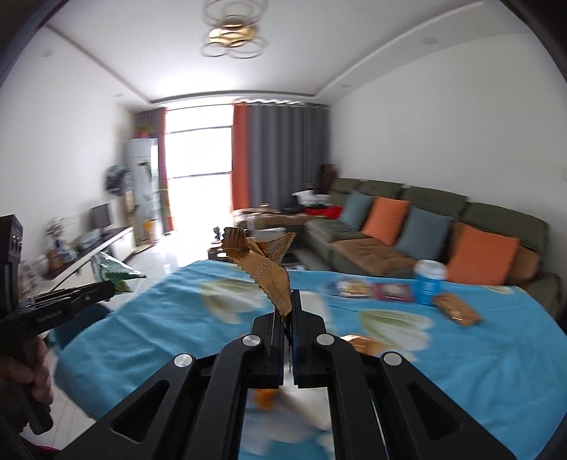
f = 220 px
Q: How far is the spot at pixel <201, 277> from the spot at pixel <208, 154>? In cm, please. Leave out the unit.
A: 388.5
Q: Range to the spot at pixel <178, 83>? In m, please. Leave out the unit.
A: 2.243
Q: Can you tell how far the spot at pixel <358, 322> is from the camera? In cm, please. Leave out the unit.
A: 32.5
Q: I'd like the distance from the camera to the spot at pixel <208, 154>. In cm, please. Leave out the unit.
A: 368.9
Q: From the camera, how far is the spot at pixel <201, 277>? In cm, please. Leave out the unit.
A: 47.5
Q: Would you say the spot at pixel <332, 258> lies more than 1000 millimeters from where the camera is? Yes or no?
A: yes
